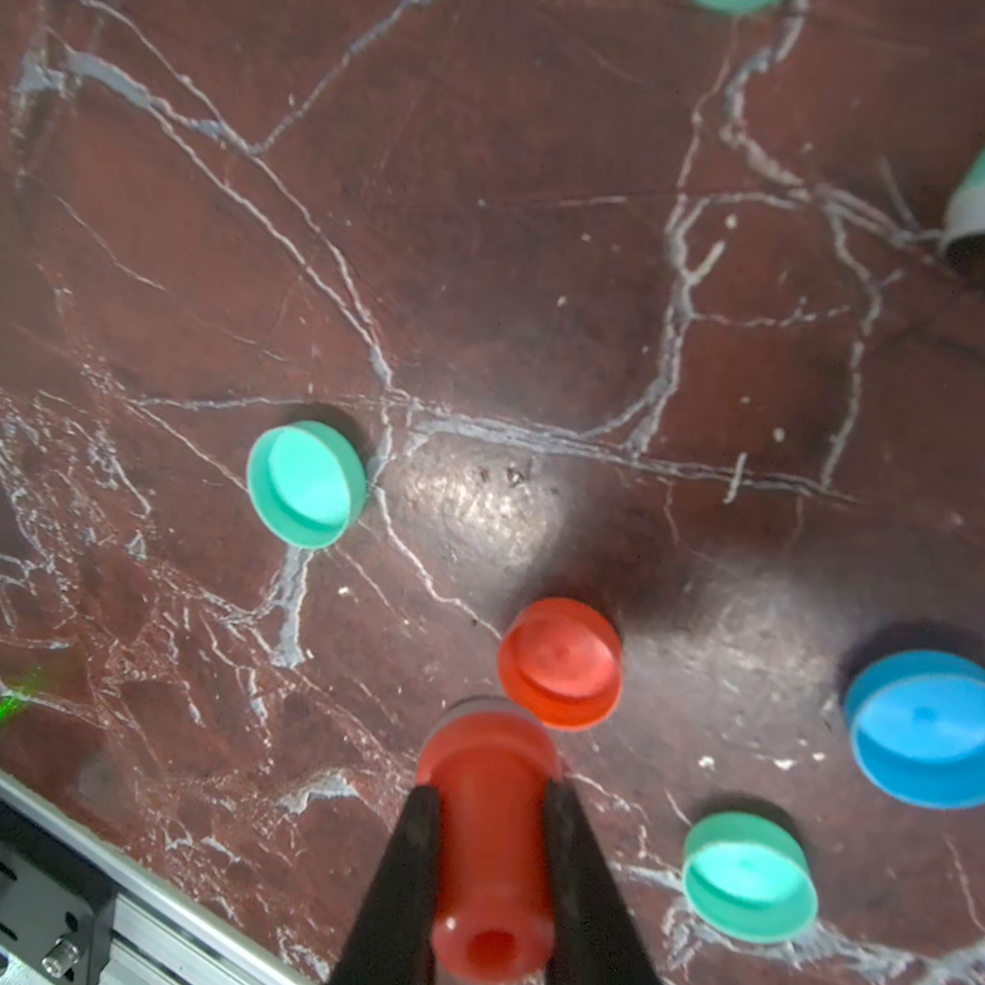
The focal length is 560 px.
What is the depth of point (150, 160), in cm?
12.0
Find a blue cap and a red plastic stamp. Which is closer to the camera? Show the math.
Blue cap: pixel (941, 727), depth ≈ 10.4 cm
Red plastic stamp: pixel (491, 865), depth ≈ 7.7 cm
Depths: 7.7 < 10.4
Closer: red plastic stamp
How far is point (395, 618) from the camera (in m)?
0.138
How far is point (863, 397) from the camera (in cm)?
9.3
